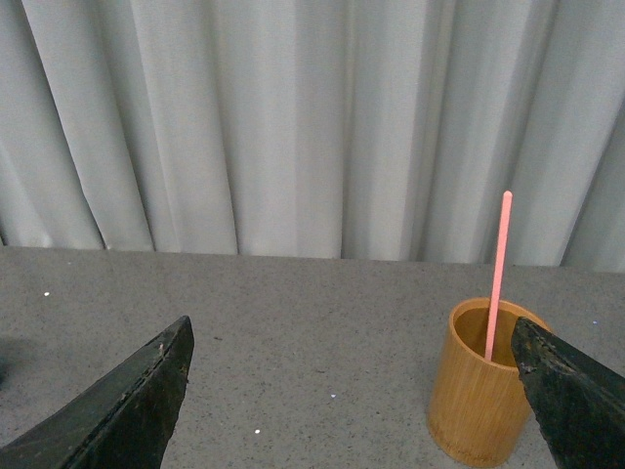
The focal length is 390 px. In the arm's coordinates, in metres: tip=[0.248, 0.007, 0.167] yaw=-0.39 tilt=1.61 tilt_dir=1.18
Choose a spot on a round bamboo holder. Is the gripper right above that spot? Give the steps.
Round bamboo holder: at (479, 414)
Spot straight below the gripper: below the image
Offset right in the image: about 0.120 m
Offset up in the image: about 0.132 m
Image right, in the arm's axes = (cos(yaw), sin(yaw)) = (cos(-0.39), sin(-0.39)) = (0.925, -0.380)
Image up, in the arm's axes = (-sin(yaw), cos(yaw)) = (0.380, 0.925)
Move = offset right * image right + offset up * image up = 0.120 * (0.925, -0.380) + 0.132 * (0.380, 0.925) = (0.161, 0.077) m
New position = tip + move = (0.248, 0.007) + (0.161, 0.077) = (0.409, 0.084) m
Distance to move = sqrt(0.161^2 + 0.077^2) = 0.178 m
Lined up (within 0.02 m)? 0.178 >= 0.02, so no
